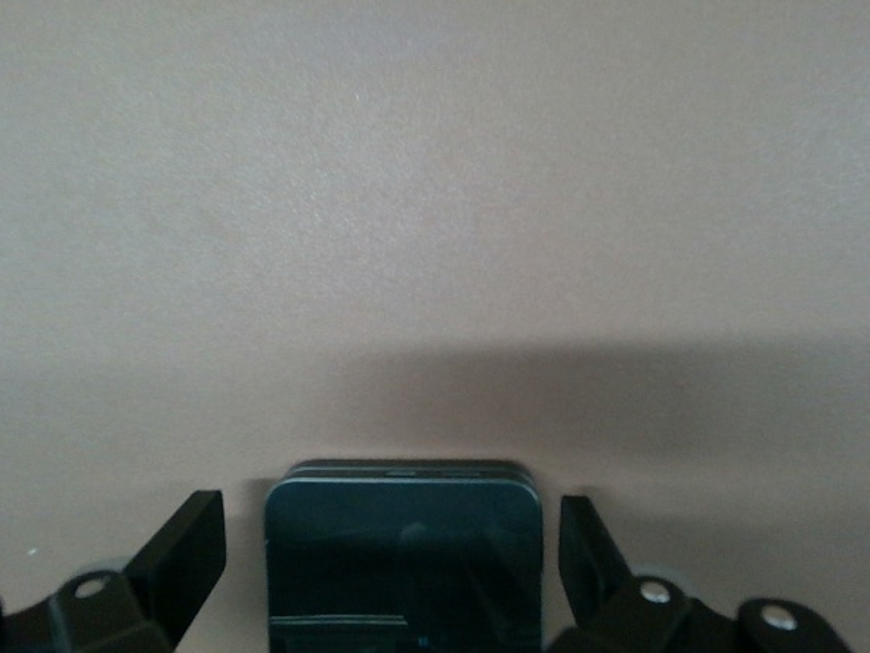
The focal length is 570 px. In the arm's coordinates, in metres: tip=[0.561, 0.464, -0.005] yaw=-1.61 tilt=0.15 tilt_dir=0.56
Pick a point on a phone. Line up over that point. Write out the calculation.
Phone: at (402, 557)
Going straight down, the gripper lands at: (397, 508)
Offset right in the image: about 0.004 m
Offset up in the image: about -0.005 m
Image right, in the arm's axes = (cos(yaw), sin(yaw)) = (cos(-1.61), sin(-1.61)) = (-0.039, -0.999)
Image up, in the arm's axes = (-sin(yaw), cos(yaw)) = (0.999, -0.039)
Move = offset right * image right + offset up * image up = 0.004 * (-0.039, -0.999) + (-0.005) * (0.999, -0.039) = (-0.005, -0.004) m
Goal = tip + move = (0.561, 0.464) + (-0.005, -0.004) = (0.556, 0.460) m
Distance to move = sqrt((-0.005)^2 + (-0.004)^2) = 0.006 m
Lined up already (within 0.02 m)? 0.006 < 0.02, so yes
